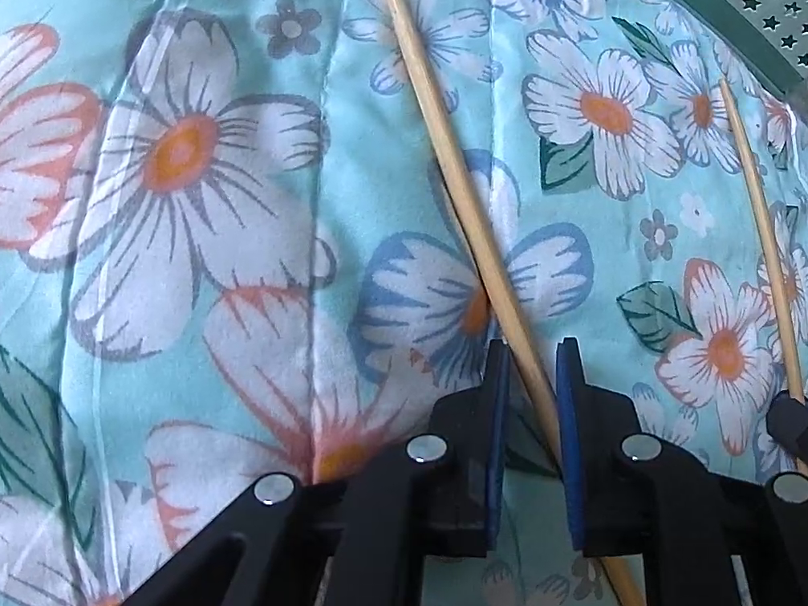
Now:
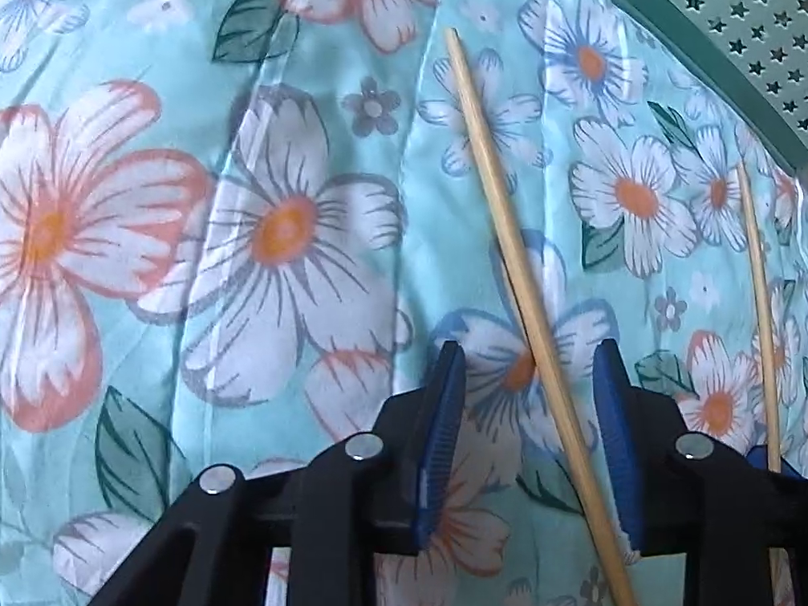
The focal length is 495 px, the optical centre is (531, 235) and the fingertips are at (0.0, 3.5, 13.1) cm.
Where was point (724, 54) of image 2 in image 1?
out of view
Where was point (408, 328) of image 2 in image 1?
[330, 259]
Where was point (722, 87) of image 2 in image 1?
[694, 7]
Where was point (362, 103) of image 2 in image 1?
[278, 23]
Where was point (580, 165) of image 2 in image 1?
[536, 78]
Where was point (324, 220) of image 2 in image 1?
[226, 138]
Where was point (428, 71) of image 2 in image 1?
out of view
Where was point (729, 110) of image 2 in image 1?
[705, 28]
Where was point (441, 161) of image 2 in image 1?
[370, 78]
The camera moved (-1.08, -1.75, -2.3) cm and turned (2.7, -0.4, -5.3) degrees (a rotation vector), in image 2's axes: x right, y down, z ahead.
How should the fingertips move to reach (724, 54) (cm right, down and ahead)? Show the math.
Same point in image 1: out of view, so can't triangulate
Depth ≈ 25.6 cm
Right of the camera ≈ 11.2 cm
Down from the camera ≈ -10.4 cm
Offset = (right, down, depth) − fingertips = (11.2, -10.4, 25.6) − (0.0, 3.5, 13.1) = (11.2, -13.9, 12.5) cm
Between the fingers? no
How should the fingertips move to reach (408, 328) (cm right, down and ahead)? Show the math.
Same point in image 1: (330, 259)
Lens distortion: too large to triangulate
Depth ≈ 11.7 cm
Right of the camera = (x − centre x) × depth / focal length = (408 − 531) × 11.7 / 495 = -2.9 cm
Down from the camera = (y − centre y) × depth / focal length = (328 − 235) × 11.7 / 495 = 2.2 cm
Offset = (right, down, depth) − fingertips = (-2.9, 2.2, 11.7) − (0.0, 3.5, 13.1) = (-2.9, -1.3, -1.4) cm
Between the fingers? maybe
